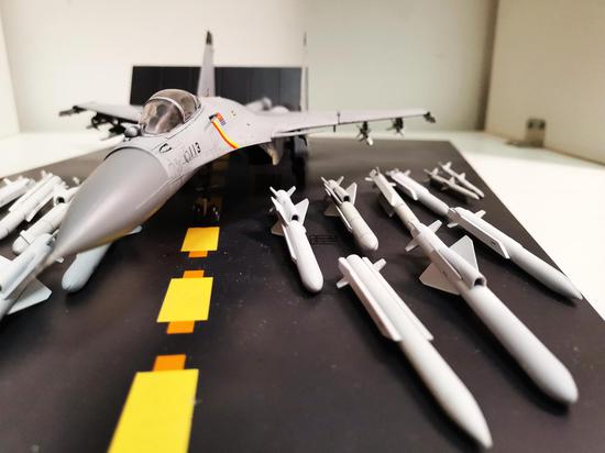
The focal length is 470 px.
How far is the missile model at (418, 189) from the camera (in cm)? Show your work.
Opposite edges: (389, 170), (447, 216)
Physical span ≈ 3.6 cm
Span in pixels = √((447 − 389)² + (216 − 170)²) = 74 px
Distance = focal length × physical span / span in pixels = 470 × 3.6 / 74 = 22.9 cm
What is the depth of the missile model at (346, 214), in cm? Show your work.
Opposite edges: (341, 176), (370, 252)
Physical span ≈ 3.4 cm
Span in pixels = √((370 − 341)² + (252 − 176)²) = 81 px
Distance = focal length × physical span / span in pixels = 470 × 3.4 / 81 = 19.7 cm
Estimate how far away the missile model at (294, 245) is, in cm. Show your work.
Opposite edges: (292, 186), (313, 293)
Physical span ≈ 3.9 cm
Span in pixels = √((313 − 292)² + (293 − 186)²) = 109 px
Distance = focal length × physical span / span in pixels = 470 × 3.9 / 109 = 16.8 cm
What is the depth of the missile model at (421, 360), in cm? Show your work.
Opposite edges: (338, 260), (492, 442)
Physical span ≈ 5.5 cm
Span in pixels = √((492 − 338)² + (442 − 260)²) = 238 px
Distance = focal length × physical span / span in pixels = 470 × 5.5 / 238 = 10.9 cm
